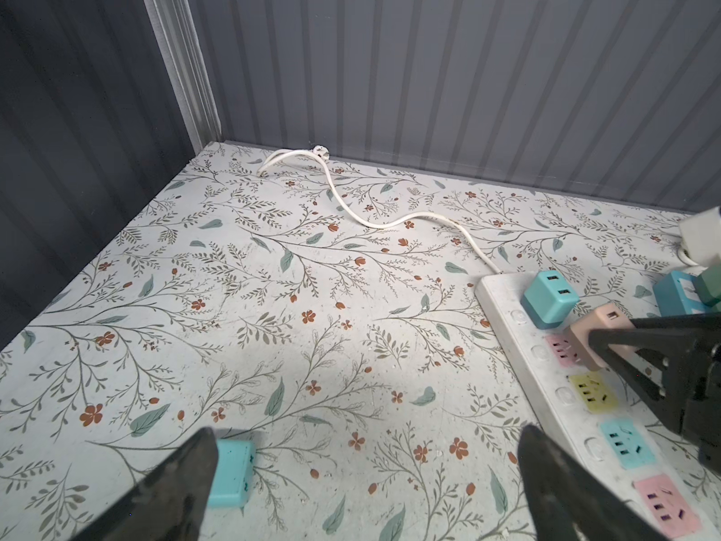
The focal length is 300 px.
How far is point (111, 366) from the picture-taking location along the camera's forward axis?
30.6 centimetres

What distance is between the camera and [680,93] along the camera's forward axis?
453mm

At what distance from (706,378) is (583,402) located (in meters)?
0.11

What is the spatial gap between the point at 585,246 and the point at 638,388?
11.95 inches

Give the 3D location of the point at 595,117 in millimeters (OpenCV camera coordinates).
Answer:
(391, -238, 496)

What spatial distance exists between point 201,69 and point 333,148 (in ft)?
0.85

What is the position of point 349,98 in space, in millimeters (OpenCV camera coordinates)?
(-19, -289, 545)

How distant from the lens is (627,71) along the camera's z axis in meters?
0.45

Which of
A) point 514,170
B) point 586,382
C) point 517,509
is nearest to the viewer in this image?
point 517,509

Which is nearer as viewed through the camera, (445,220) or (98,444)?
(98,444)

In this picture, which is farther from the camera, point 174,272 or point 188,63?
point 188,63

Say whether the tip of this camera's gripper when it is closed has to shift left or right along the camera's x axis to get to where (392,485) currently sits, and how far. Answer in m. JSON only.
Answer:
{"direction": "right", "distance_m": 0.026}

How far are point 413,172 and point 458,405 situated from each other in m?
0.40

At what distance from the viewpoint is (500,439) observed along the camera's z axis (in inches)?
11.04

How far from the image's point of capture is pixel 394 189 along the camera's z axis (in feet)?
1.73

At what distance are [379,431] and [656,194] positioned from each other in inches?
26.49

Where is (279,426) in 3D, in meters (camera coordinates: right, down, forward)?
(-0.073, 0.133, 0.279)

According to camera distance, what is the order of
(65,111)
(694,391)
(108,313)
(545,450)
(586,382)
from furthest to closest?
(65,111)
(108,313)
(586,382)
(694,391)
(545,450)

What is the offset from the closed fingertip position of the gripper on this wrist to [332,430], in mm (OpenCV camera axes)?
(-26, 86, 185)

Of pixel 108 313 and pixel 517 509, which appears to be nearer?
pixel 517 509

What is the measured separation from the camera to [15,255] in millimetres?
345

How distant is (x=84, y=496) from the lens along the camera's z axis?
24.1cm

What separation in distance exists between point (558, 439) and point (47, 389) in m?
0.47

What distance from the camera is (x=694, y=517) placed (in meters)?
0.23

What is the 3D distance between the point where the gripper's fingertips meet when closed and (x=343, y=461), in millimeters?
200

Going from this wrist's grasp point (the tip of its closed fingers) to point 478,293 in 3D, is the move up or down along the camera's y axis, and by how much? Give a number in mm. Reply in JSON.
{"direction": "up", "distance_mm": 24}

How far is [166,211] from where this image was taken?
45.6cm
